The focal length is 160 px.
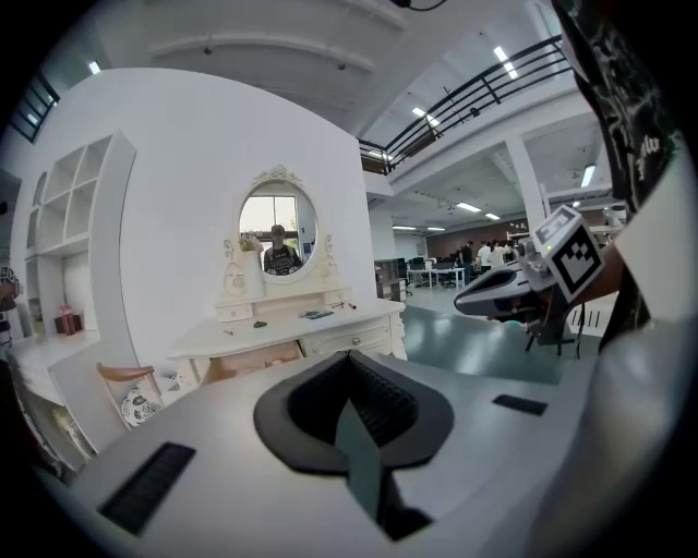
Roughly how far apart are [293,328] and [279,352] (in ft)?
0.358

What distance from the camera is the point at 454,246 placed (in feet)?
17.085

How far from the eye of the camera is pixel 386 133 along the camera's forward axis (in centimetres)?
279.6

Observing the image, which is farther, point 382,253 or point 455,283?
point 455,283

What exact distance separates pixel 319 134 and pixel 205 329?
1.329 m

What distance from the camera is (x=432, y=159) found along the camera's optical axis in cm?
224.9

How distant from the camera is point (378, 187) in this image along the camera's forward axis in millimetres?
2974

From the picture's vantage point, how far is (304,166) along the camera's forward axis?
888mm

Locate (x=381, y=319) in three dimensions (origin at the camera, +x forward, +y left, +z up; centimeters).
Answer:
(63.1, -13.9, -17.7)

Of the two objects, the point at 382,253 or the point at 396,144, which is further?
the point at 382,253

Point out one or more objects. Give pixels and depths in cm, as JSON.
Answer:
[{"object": "table", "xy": [285, 332], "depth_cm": 50.9}]

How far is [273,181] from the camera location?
816 mm

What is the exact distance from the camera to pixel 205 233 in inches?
26.83

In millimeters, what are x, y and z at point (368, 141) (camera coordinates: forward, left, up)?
(3049, -488, 3007)

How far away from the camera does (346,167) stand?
104.3cm

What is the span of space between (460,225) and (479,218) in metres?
0.748

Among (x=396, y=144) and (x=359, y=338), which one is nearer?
(x=359, y=338)

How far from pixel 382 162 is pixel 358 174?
105.07 inches
